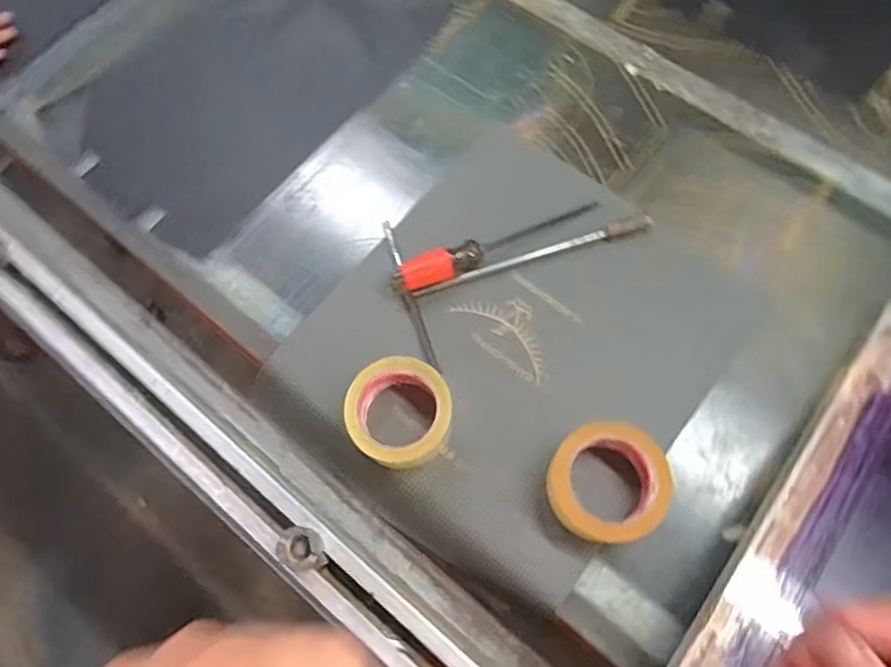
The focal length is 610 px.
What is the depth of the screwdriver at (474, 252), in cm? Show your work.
Opposite edges: (397, 285), (595, 200)
Real span across the view: about 24.0 cm
Span in pixels = sqrt((595 - 397)^2 + (285 - 200)^2) = 215 px
Distance = focal length * real span / span in pixels = 610 * 24.0 / 215 = 68.1 cm
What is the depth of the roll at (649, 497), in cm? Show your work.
Opposite edges: (545, 483), (673, 483)
Real span across the view: about 12.3 cm
Span in pixels = 673 - 545 = 128 px
Distance = focal length * real span / span in pixels = 610 * 12.3 / 128 = 58.6 cm
